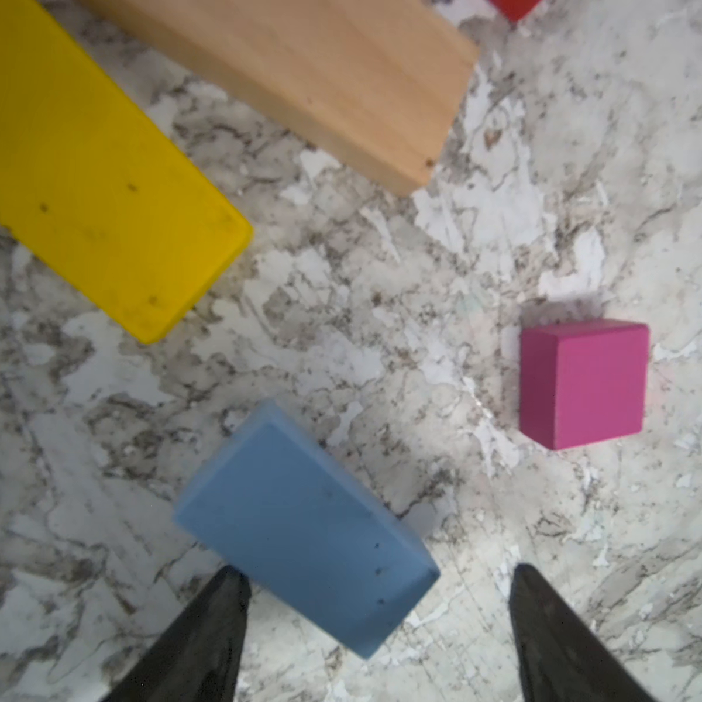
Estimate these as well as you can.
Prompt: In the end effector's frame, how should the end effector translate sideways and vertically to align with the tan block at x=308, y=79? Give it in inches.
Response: left: 0.5 inches and up: 3.9 inches

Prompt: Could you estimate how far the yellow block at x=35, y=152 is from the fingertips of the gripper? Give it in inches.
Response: 4.1 inches

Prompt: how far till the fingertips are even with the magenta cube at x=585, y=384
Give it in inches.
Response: 1.1 inches

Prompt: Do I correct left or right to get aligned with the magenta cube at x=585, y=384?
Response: right

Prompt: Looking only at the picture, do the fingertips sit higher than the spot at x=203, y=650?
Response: yes

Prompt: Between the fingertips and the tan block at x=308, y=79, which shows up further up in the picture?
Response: the tan block at x=308, y=79

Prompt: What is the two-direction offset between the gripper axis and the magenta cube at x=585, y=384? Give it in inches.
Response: right: 2.2 inches and up: 1.4 inches

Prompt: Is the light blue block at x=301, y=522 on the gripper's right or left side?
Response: left

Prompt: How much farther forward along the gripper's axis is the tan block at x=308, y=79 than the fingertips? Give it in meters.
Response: 0.027 meters

